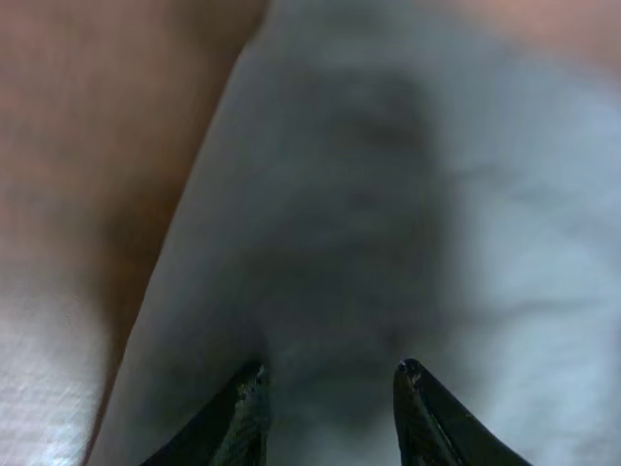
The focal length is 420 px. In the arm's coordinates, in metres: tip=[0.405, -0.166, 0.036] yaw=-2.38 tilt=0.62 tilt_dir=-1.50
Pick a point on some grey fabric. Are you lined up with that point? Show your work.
Grey fabric: pixel (446, 212)
Where the gripper would land if it went straight down: (279, 343)
Offset right in the image ~ 0.062 m
Offset up in the image ~ 0.042 m
Image right, in the arm's axes = (cos(yaw), sin(yaw)) = (cos(-2.38), sin(-2.38)) = (-0.724, -0.690)
Image up, in the arm's axes = (-sin(yaw), cos(yaw)) = (0.690, -0.724)
Move = offset right * image right + offset up * image up = 0.062 * (-0.724, -0.690) + 0.042 * (0.690, -0.724) = (-0.016, -0.073) m
Target = tip + move = (0.405, -0.166) + (-0.016, -0.073) = (0.389, -0.239) m
Distance to move = sqrt((-0.016)**2 + (-0.073)**2) = 0.075 m
Lined up (within 0.02 m)? 0.075 >= 0.02, so no
